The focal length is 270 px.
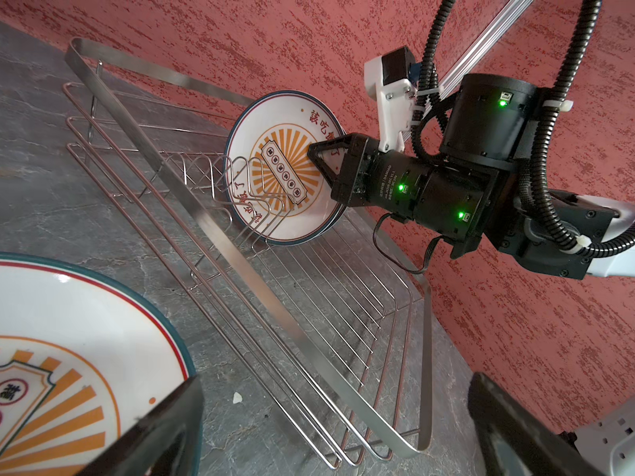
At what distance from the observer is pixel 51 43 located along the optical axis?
39.9 centimetres

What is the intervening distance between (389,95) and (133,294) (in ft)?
0.899

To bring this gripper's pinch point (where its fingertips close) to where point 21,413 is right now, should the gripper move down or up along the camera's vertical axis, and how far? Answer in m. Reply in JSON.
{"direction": "down", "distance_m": 0.035}

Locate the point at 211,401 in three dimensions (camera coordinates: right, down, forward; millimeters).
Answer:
(-86, 126, 227)

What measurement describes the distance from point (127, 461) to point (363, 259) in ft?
1.878

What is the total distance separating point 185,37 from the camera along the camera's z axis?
0.454 metres

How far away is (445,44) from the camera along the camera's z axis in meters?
0.694

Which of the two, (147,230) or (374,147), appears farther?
(147,230)

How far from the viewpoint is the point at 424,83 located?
23.5 centimetres

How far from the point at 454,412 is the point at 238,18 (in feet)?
2.423

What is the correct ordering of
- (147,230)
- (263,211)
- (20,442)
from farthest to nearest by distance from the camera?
(263,211), (147,230), (20,442)

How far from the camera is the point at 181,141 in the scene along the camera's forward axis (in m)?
0.437

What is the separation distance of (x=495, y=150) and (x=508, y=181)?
0.099 feet

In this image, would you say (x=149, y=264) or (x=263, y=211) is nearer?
(x=149, y=264)

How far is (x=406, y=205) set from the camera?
249 mm

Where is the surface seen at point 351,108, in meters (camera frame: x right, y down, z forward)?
(0.092, -0.323, 0.708)

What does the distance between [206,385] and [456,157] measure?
27.4 cm

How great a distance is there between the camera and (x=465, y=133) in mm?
204

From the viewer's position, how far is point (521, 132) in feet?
0.639

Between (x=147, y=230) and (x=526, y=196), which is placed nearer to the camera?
(x=526, y=196)

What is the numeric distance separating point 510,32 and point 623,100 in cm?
32.7

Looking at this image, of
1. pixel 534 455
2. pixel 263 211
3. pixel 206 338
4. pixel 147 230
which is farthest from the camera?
pixel 263 211

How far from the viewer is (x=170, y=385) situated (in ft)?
0.630

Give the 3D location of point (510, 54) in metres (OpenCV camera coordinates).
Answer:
(0.534, -0.475, 0.699)

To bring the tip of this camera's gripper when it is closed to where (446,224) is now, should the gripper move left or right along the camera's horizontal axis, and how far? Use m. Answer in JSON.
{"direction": "right", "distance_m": 0.108}

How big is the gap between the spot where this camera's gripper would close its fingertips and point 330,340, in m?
0.286

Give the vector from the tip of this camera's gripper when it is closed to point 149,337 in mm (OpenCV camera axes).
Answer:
(-125, 16, 106)
